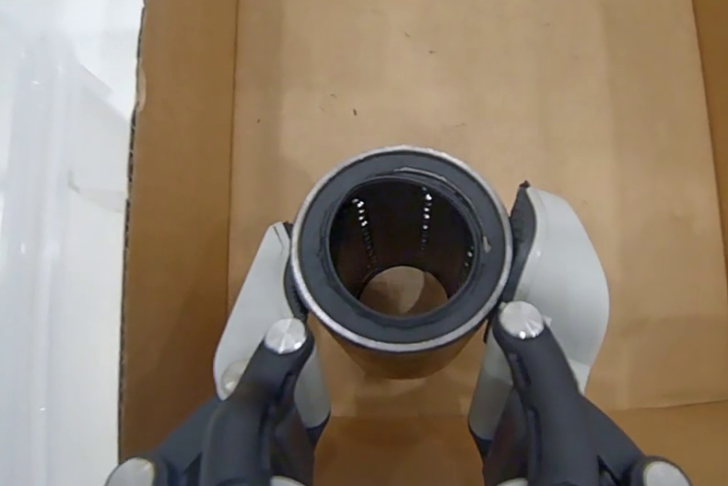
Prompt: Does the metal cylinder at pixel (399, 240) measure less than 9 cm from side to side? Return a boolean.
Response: True

